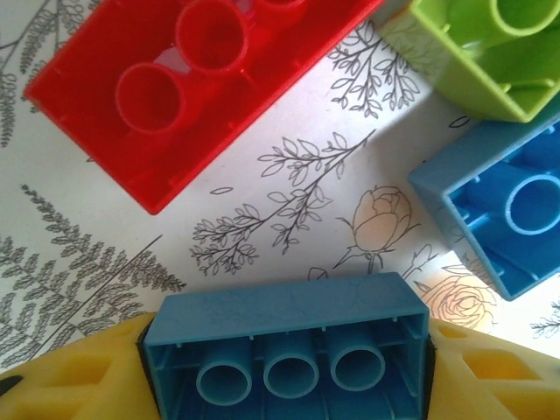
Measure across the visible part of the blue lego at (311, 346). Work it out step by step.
True size ≈ 6.3 cm
Endpoints: (143, 346), (425, 346)
Size in the image = 425 - 143 = 282 px
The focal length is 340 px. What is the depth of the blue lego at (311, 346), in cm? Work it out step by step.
Depth = focal length × true size / size in the image = 340 × 6.3 / 282 = 7.6 cm
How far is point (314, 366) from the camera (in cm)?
7.8
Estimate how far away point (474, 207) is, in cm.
8.1
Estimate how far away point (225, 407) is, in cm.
8.4
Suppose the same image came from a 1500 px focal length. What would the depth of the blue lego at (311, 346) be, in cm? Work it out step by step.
Depth = focal length × true size / size in the image = 1500 × 6.3 / 282 = 33.5 cm
